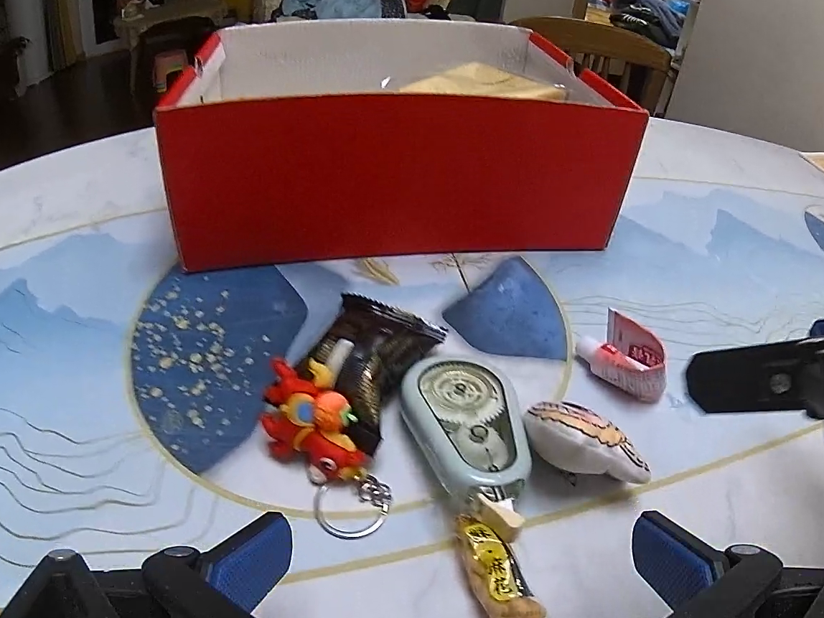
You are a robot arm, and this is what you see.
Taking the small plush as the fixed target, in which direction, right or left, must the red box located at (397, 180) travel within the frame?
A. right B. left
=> A. right
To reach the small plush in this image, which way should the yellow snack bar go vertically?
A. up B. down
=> A. up
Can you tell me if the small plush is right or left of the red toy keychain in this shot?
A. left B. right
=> B. right
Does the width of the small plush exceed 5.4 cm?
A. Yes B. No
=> B. No
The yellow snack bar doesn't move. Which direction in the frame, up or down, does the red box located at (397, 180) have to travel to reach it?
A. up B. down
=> B. down
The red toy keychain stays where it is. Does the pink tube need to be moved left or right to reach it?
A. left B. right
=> A. left
